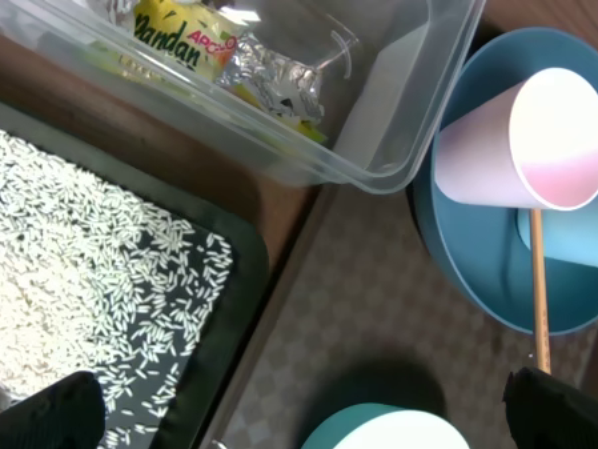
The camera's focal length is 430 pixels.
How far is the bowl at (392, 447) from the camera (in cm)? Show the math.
Real size ~ 9.4 cm
Edges: (306, 441), (465, 441)
Size in the image = 465 - 306 = 159 px
Depth = focal length * real size / size in the image = 430 * 9.4 / 159 = 25.4 cm
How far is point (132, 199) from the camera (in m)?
0.235
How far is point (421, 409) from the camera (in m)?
0.303
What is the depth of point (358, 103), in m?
0.277
